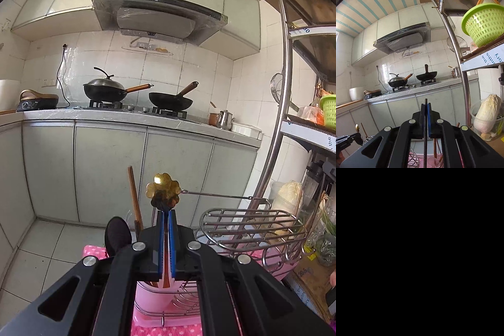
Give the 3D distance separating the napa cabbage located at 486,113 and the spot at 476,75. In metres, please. 0.690 m
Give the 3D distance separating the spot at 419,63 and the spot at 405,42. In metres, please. 0.466 m
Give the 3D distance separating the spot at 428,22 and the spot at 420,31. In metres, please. 0.188 m
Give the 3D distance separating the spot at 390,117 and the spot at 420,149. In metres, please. 0.603 m
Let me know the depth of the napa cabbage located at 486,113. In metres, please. 0.236 m
